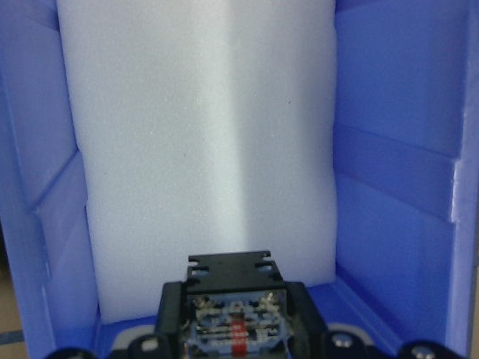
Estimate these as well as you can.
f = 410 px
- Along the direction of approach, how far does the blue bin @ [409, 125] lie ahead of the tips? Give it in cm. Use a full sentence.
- Depth-wise, along the approach, the blue bin @ [409, 125] lies in front of the fingers by 5.6 cm.
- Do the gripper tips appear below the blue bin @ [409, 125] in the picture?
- Yes.
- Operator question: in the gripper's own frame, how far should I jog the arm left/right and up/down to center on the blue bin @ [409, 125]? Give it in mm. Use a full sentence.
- To line the gripper up with the blue bin @ [409, 125] in its own frame, it should move 93 mm right and 69 mm up.
